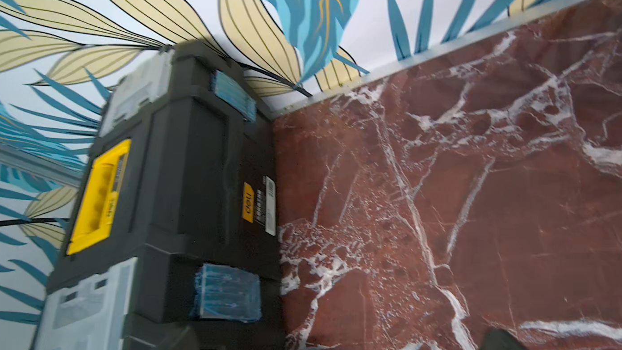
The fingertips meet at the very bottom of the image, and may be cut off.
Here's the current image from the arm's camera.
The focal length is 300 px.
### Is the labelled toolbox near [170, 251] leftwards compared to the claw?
yes

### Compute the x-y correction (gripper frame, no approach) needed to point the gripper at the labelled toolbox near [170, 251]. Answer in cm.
15.1 centimeters left, then 9.2 centimeters down

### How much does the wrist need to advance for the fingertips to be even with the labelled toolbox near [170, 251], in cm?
roughly 14.8 centimeters

